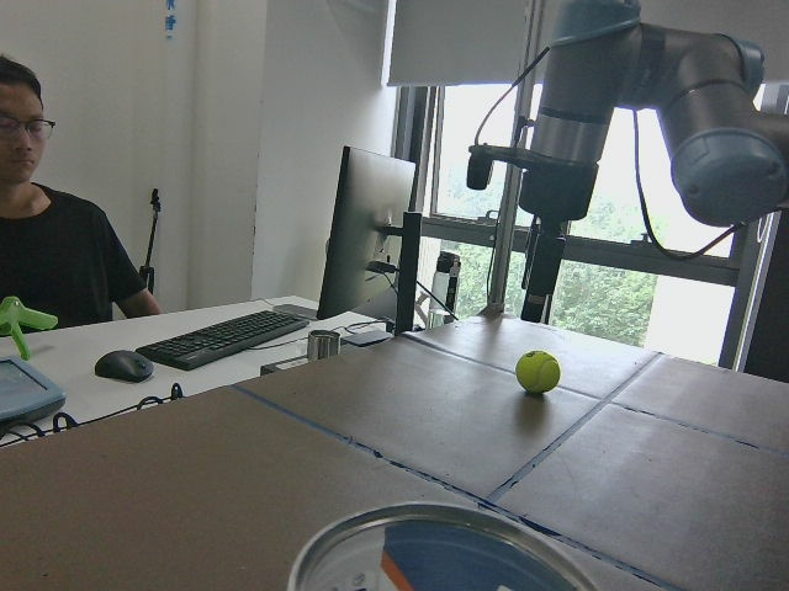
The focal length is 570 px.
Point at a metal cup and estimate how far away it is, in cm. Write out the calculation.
Position in the image: (322, 341)
Opposite edges: (307, 345), (339, 345)
Size in the image = 339 - 307 = 32 px
True size ≈ 5.6 cm
Distance = focal length * true size / size in the image = 570 * 5.6 / 32 = 99.8 cm
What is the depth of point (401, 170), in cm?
134.3
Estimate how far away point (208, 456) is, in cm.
59.8
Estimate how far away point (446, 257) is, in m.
1.429
